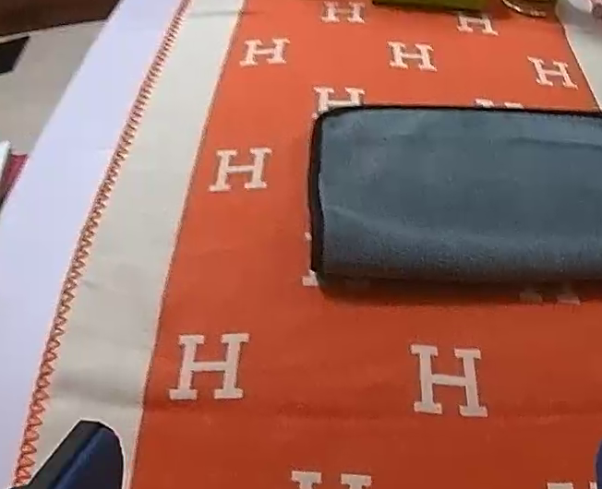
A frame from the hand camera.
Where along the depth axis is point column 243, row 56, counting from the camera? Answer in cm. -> 56.8 centimeters
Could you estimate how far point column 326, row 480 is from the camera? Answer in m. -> 0.305 meters
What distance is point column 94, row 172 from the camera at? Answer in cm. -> 47.5 centimeters
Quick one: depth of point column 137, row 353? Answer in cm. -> 36.3 centimeters
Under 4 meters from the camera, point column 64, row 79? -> Yes
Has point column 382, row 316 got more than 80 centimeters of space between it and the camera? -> No
